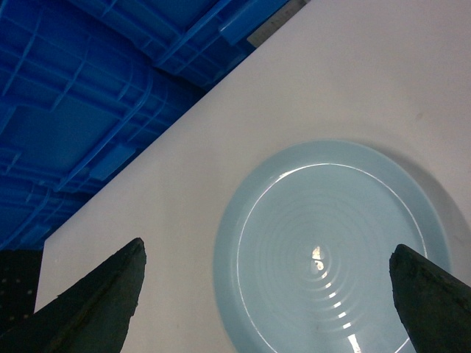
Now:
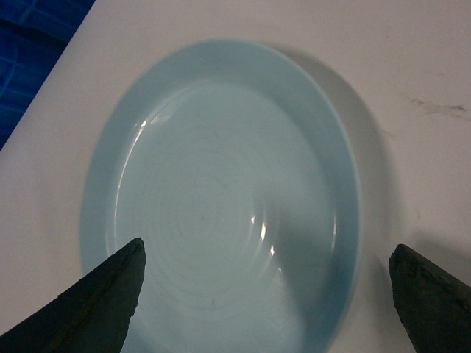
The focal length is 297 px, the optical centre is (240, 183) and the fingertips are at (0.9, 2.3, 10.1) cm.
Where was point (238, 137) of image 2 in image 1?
[352, 211]
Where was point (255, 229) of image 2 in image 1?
[359, 282]
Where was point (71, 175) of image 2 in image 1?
[197, 197]
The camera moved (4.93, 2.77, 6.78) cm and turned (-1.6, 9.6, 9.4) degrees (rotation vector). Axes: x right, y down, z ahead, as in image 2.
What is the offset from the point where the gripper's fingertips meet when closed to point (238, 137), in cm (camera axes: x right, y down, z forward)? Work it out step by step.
Same point in image 1: (352, 211)
Lens distortion: small
Corrected for the turn = (352, 211) rotated by (1.6, -9.6, -9.4) degrees = (300, 188)
Shift in x = 300 - 238 = 62 px
Pixels from centre = 300 - 240 = 60 px
Depth = (focal length * move right - pixels from centre * move ahead) / shift = (297 * 4.93 - 60 * 6.78) / 62 = (1464.21 - 406.8) / 62 = 1057.41 / 62 = 17.1 cm
Right of the camera = (x - centre x) * depth / focal length = (238 - 240) * 17.1 / 297 = -0.1 cm
Down from the camera = (y - centre y) * depth / focal length = (137 - 183) * 17.1 / 297 = -2.6 cm
Offset = (right, down, depth) - fingertips = (-0.1, -2.6, 17.1) - (0.9, 2.3, 10.1) = (-1.0, -4.9, 7.0) cm
Between the fingers? no
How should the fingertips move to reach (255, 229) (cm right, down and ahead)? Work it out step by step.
Same point in image 1: (359, 282)
Lens distortion: small
Corrected for the turn = (359, 282) rotated by (1.6, -9.6, -9.4) degrees = (317, 252)
Shift in x = 317 - 255 = 62 px
Pixels from centre = 317 - 240 = 77 px
Depth = (focal length * move right - pixels from centre * move ahead) / shift = (297 * 4.93 - 77 * 6.78) / 62 = (1464.21 - 522.06) / 62 = 942.15 / 62 = 15.2 cm
Right of the camera = (x - centre x) * depth / focal length = (255 - 240) * 15.2 / 297 = 0.8 cm
Down from the camera = (y - centre y) * depth / focal length = (229 - 183) * 15.2 / 297 = 2.4 cm
Offset = (right, down, depth) - fingertips = (0.8, 2.4, 15.2) - (0.9, 2.3, 10.1) = (-0.1, 0.1, 5.1) cm
Between the fingers? no
